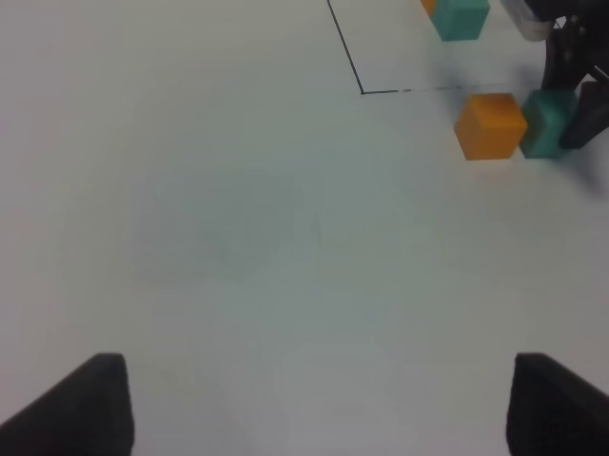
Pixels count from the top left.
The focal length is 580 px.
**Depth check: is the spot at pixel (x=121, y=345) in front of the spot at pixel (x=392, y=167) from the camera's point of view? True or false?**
True

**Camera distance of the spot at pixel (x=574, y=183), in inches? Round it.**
About 19 inches

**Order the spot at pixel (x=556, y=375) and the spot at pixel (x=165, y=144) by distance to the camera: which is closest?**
The spot at pixel (x=556, y=375)

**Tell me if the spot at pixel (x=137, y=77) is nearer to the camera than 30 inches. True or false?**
True

